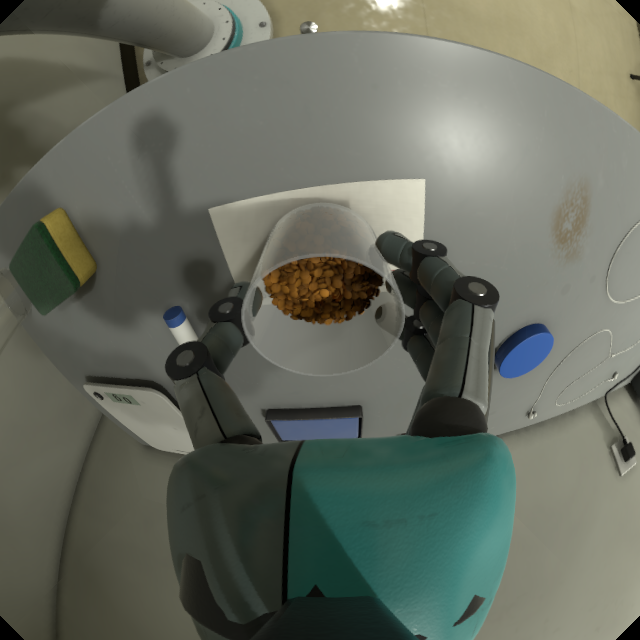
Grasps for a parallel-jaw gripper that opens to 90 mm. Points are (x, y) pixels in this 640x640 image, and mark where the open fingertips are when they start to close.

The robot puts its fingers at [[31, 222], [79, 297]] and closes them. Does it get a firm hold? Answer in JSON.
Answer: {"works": true}

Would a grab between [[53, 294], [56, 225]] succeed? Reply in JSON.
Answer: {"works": false, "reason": "too_narrow"}

